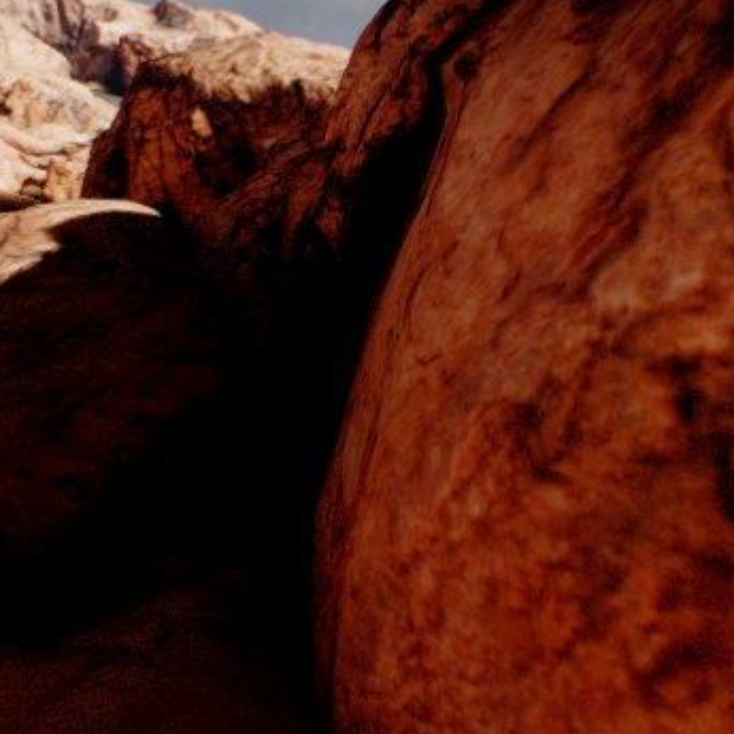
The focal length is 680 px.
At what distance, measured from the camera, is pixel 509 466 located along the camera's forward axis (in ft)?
16.3

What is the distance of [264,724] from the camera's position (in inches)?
313

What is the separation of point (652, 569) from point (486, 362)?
1.99m

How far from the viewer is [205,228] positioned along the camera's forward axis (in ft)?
61.2

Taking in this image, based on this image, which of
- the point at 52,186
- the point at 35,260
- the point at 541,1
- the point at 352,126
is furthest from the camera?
the point at 52,186

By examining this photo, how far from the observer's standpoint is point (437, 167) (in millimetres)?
9479

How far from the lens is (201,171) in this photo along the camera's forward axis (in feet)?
66.4

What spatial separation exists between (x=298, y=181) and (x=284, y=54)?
6.96 meters

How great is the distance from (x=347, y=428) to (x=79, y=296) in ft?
22.3

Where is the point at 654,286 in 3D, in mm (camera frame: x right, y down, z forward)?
(1763, -512, 4046)

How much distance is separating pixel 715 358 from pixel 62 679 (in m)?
7.84

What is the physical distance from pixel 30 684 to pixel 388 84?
400 inches

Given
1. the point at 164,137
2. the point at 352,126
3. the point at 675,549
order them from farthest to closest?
the point at 164,137 → the point at 352,126 → the point at 675,549

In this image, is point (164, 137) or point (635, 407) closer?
point (635, 407)

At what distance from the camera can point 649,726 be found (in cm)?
437

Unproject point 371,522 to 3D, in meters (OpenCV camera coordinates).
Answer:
(0.06, 1.38, 6.67)

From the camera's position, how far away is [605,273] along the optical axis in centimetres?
441

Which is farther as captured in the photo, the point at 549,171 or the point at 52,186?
the point at 52,186

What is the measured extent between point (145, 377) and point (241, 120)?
426 inches

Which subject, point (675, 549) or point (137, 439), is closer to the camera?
point (675, 549)

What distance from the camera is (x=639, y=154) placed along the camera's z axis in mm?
4485

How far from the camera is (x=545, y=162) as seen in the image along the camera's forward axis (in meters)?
5.82

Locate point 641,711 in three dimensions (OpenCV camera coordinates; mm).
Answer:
(1667, 2022, 4391)
